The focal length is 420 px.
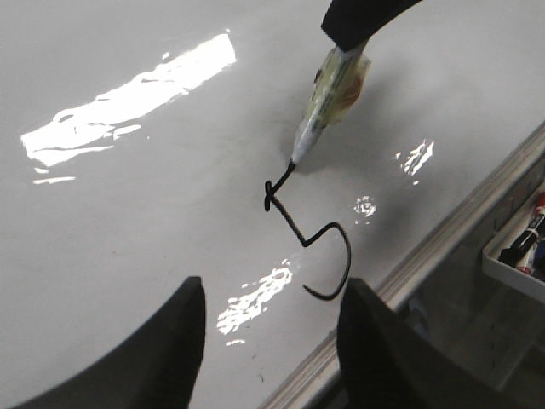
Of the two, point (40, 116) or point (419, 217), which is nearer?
point (40, 116)

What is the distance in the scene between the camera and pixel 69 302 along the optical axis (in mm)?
221

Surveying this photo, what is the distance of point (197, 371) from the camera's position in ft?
0.35

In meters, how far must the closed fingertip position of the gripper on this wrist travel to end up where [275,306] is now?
0.14

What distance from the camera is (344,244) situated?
0.28 m

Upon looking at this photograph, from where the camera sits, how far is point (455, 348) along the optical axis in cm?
49.2

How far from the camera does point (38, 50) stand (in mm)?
255

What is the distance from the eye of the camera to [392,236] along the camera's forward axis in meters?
0.29

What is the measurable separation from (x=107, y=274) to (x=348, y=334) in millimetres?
168

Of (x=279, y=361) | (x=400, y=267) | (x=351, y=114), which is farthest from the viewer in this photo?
(x=351, y=114)

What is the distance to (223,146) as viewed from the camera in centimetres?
27.5

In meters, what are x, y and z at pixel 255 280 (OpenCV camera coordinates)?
(-0.011, 0.056, 0.254)

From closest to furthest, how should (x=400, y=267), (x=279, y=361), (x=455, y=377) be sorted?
(x=455, y=377) → (x=279, y=361) → (x=400, y=267)

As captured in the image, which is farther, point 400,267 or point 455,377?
point 400,267

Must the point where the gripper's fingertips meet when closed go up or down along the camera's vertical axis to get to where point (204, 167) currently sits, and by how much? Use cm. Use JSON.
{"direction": "up", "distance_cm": 4.6}

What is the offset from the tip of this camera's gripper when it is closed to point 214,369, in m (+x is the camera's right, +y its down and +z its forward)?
(-0.032, 0.067, 0.116)

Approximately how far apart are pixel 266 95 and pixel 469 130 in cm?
17.3

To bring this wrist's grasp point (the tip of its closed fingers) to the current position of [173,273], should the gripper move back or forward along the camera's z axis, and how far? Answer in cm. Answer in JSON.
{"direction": "forward", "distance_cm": 12.4}

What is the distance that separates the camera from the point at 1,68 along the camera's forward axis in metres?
0.25

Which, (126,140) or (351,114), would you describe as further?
(351,114)

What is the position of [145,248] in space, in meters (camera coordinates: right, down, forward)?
(-0.073, 0.035, 0.240)

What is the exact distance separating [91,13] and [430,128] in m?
0.26

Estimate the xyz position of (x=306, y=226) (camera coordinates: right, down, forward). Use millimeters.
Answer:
(22, 25, 276)

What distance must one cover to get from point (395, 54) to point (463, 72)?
6.7 centimetres

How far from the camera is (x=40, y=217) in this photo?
22.9cm

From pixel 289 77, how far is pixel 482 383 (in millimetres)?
264

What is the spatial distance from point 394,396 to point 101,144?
0.23 metres
